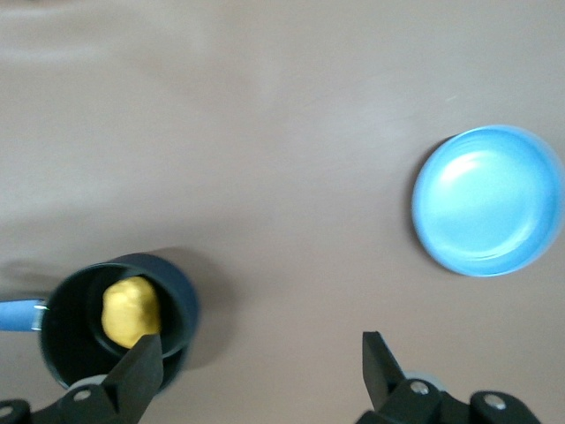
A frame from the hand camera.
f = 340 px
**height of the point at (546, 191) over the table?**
1.6 centimetres

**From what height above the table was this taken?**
45.9 centimetres

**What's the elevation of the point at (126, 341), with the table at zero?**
4.8 centimetres

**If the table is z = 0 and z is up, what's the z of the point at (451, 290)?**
0.0 centimetres

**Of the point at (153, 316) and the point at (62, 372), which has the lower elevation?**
The point at (153, 316)

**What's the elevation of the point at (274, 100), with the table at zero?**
0.0 centimetres

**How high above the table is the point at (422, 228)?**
1.8 centimetres

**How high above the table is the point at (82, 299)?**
2.1 centimetres

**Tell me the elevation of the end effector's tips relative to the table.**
30.1 centimetres

